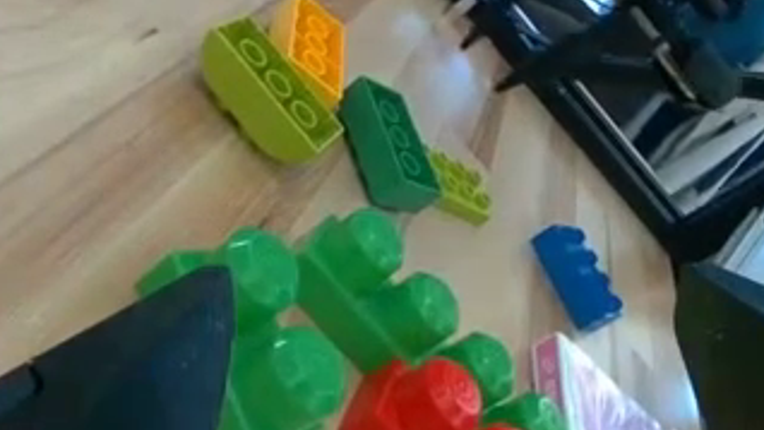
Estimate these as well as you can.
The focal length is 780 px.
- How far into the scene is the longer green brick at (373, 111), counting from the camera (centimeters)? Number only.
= 37.3
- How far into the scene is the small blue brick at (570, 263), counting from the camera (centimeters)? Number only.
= 47.5
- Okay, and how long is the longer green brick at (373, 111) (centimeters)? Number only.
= 7.0
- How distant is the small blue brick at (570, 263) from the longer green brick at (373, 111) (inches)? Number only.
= 7.0
